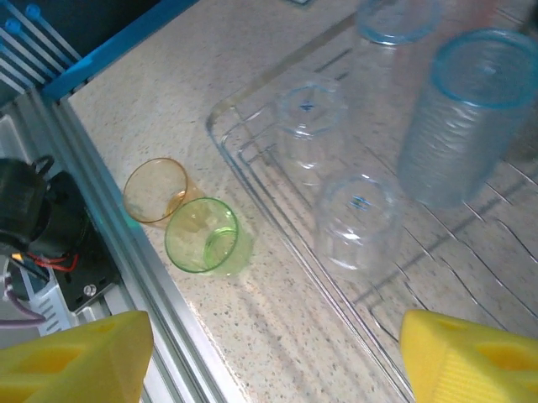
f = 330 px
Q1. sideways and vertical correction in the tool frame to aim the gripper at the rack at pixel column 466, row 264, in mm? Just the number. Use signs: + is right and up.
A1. (189, -121)

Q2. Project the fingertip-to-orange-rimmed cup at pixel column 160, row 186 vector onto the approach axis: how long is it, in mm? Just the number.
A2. 275

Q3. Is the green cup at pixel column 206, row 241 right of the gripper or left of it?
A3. left

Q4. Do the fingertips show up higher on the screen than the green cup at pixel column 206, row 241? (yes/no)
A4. No.

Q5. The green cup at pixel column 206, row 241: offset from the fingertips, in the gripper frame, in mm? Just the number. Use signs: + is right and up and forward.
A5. (-77, -135, 255)

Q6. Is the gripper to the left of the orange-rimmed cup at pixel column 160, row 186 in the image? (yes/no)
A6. No.

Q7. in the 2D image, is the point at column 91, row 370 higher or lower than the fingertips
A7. Lower.

